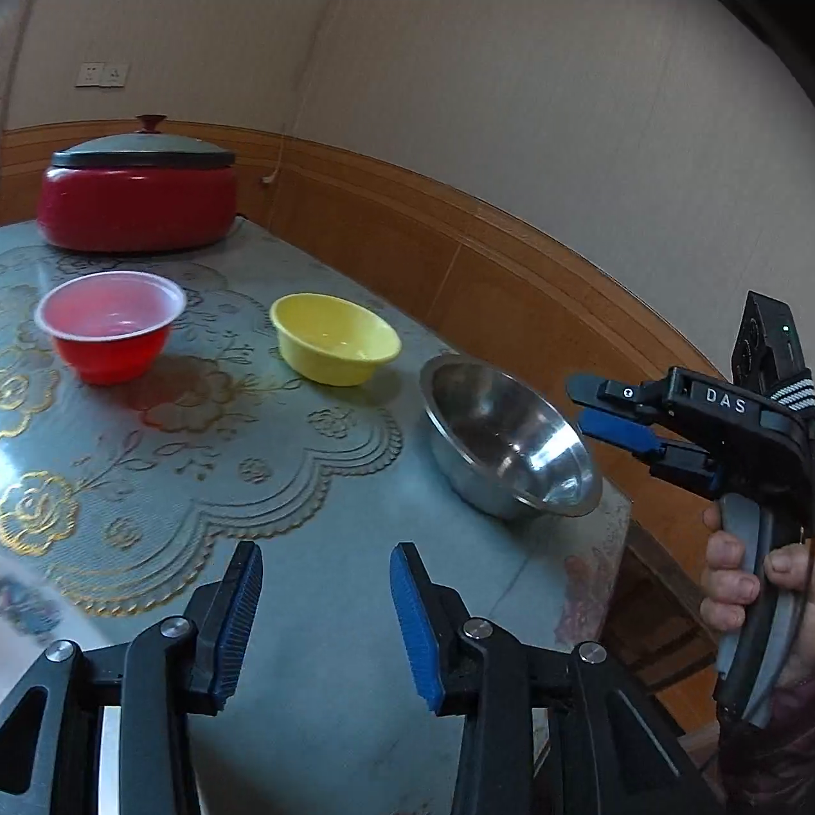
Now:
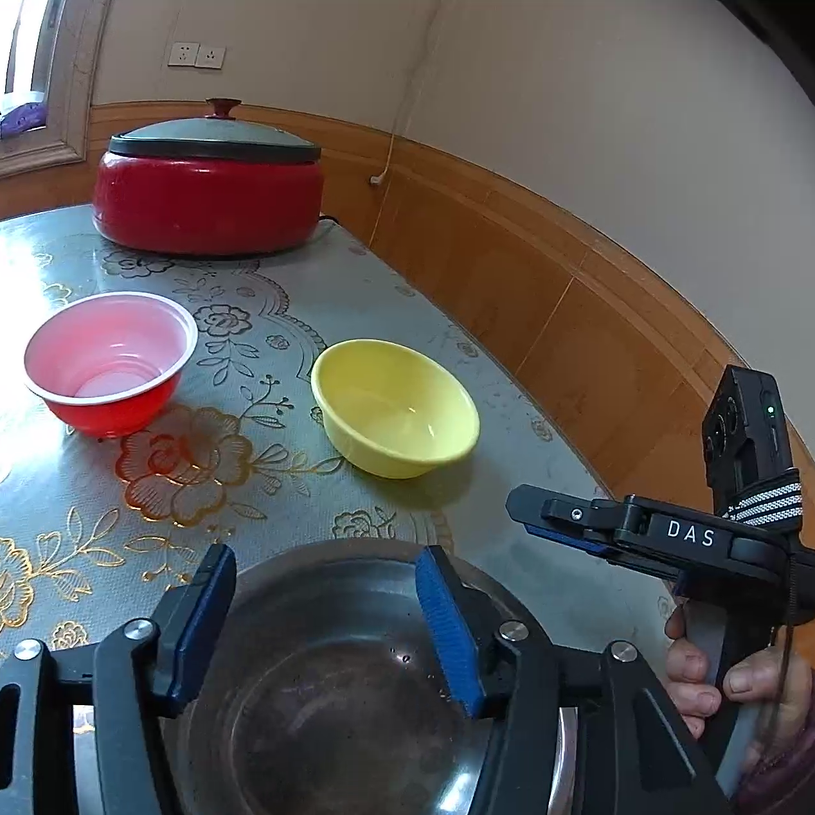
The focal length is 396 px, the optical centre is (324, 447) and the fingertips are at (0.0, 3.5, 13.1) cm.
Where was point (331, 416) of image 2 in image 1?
[295, 340]
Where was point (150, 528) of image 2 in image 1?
[170, 438]
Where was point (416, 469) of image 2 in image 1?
[362, 374]
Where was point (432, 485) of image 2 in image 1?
[372, 390]
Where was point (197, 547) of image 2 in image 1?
[212, 444]
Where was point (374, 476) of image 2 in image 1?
[329, 386]
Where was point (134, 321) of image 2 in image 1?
[123, 293]
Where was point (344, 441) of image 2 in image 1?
[307, 358]
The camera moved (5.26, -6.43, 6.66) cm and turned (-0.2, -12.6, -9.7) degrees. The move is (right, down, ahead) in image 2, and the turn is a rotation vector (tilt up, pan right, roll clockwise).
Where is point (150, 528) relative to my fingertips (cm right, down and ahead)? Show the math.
Match in image 1: (170, 438)
Lens distortion: large, but it has little effect on this depth
Without the rotation = (170, 438) rotated by (0.2, 12.6, 9.7) degrees = (267, 420)
Shift in x = 267 − 150 = 117 px
Pixels from centre = 267 − 324 = -57 px
Depth = (focal length × move right − pixels from centre × move ahead) ÷ shift = (396 × 5.26 − (-57) × 6.66) ÷ 117 = (2082.96 − (-379.62)) ÷ 117 = 2462.58 ÷ 117 = 21.0 cm
Right of the camera ≈ -10.1 cm
Down from the camera ≈ 4.7 cm
From the fingertips = (right, down, depth) − fingertips = (-10.1, 4.7, 21.0) − (0.0, 3.5, 13.1) = (-10.1, 1.2, 7.9) cm
Between the fingers? no
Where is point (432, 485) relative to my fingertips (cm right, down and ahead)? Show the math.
Match in image 1: (372, 390)
Lens distortion: small
Without the rotation = (372, 390) rotated by (0.2, 12.6, 9.7) degrees = (474, 402)
Shift in y = 402 − 485 = -83 px
Pixels from centre = 402 − 447 = -45 px
Depth = (focal length × move down − pixels from centre × move ahead) ÷ shift = (396 × (-6.43) − (-45) × 6.66) ÷ (-83) = (-2546.28 − (-299.7)) ÷ (-83) = -2246.58 ÷ (-83) = 27.1 cm
Right of the camera ≈ 7.7 cm
Down from the camera ≈ 2.7 cm
From the fingertips = (right, down, depth) − fingertips = (7.7, 2.7, 27.1) − (0.0, 3.5, 13.1) = (7.7, -0.8, 14.0) cm
Between the fingers? no
